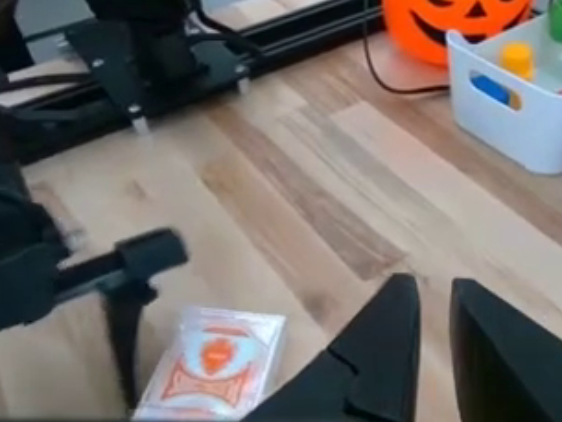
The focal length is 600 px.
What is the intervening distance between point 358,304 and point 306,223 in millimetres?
88

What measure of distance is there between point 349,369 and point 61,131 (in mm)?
537

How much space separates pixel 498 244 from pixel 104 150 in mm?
356

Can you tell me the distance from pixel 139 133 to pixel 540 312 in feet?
1.271

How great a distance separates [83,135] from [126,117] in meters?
0.040

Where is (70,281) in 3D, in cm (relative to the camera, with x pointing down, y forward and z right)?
(3.6, 33.4, -10.7)

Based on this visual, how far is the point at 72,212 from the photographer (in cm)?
50.6

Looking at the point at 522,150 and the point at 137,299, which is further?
the point at 522,150

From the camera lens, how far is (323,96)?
0.589 metres

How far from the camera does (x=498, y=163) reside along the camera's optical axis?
1.575 feet

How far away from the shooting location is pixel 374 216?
17.90 inches

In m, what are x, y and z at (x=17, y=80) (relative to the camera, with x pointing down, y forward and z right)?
(-0.138, 0.676, -0.272)

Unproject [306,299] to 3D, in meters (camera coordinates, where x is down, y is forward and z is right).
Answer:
(0.059, 0.406, 0.019)

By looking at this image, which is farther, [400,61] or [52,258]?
[400,61]

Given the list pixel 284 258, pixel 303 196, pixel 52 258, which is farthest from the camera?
pixel 303 196

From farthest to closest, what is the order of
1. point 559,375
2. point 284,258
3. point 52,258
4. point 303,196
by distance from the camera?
1. point 303,196
2. point 284,258
3. point 52,258
4. point 559,375

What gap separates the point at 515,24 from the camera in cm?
54.9

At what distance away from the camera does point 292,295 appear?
1.342 ft

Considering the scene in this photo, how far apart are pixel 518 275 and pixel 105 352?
273 millimetres

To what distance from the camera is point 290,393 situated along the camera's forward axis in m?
0.066

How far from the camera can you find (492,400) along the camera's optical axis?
7.6 centimetres

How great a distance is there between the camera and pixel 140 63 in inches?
23.17
